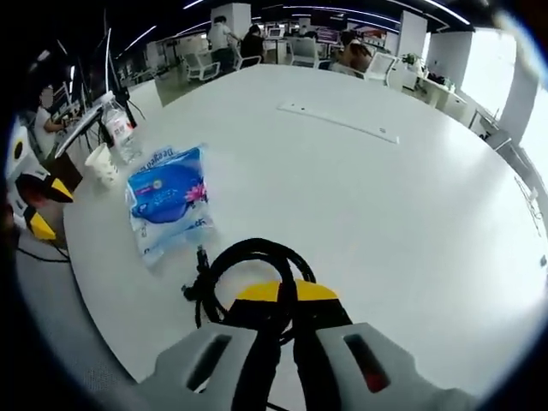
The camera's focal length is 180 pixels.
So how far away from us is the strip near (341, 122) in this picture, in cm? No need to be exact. The depth is 35 centimeters.
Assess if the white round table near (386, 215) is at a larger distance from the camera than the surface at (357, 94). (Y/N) N
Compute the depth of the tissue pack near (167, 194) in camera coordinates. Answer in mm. 210 millimeters, roughly.
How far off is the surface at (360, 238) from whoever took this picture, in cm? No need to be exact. Somewhere near 19 centimeters.
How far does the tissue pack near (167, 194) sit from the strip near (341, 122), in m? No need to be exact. approx 0.35 meters
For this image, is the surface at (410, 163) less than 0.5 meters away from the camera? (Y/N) Y
